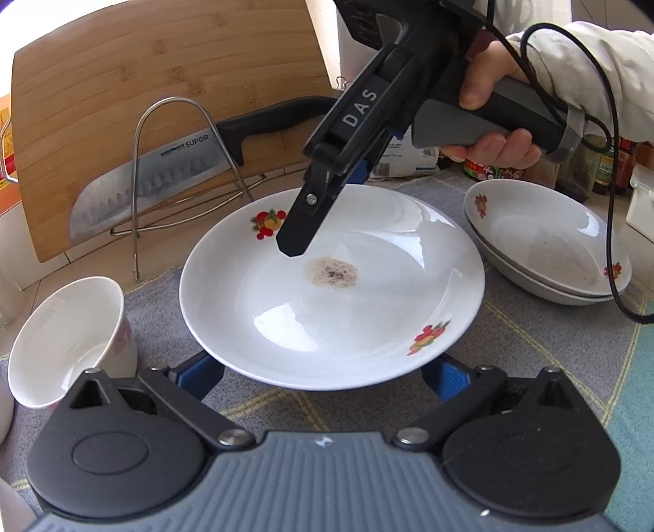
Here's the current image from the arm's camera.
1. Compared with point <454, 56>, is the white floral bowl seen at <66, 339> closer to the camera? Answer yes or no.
No.
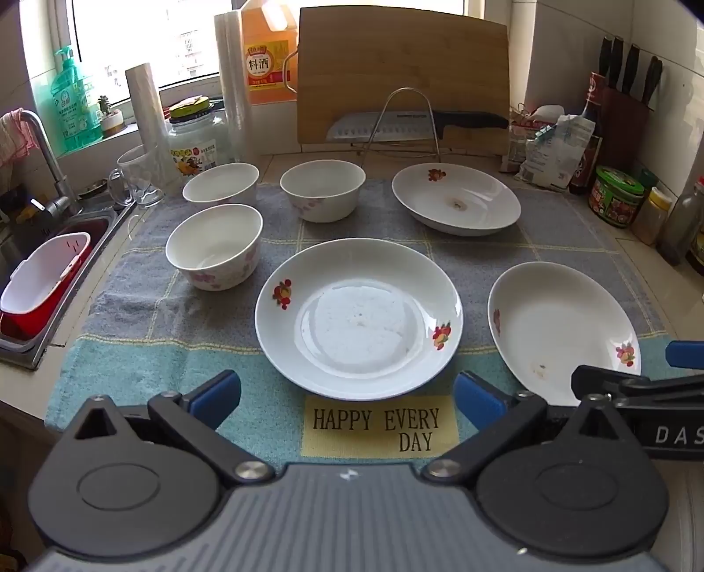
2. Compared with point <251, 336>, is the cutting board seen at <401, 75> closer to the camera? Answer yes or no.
No.
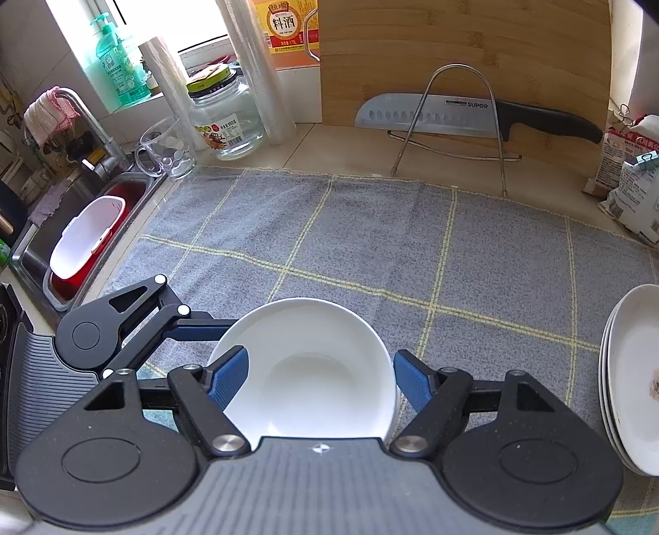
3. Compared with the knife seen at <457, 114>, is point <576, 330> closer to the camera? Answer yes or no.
Yes.
